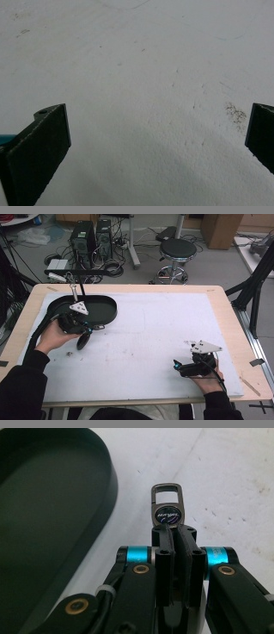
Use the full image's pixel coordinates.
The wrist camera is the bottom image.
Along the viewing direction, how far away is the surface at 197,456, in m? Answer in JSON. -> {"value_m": 0.208}
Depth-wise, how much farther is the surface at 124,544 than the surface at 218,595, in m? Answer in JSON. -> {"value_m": 0.122}
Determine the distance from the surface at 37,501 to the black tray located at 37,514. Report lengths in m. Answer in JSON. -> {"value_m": 0.016}
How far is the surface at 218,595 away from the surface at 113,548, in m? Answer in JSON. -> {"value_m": 0.132}
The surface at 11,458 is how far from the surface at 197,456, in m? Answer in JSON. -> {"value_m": 0.218}
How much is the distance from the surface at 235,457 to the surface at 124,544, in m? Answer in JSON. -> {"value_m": 0.159}
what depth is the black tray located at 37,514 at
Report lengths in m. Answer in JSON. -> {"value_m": 0.206}
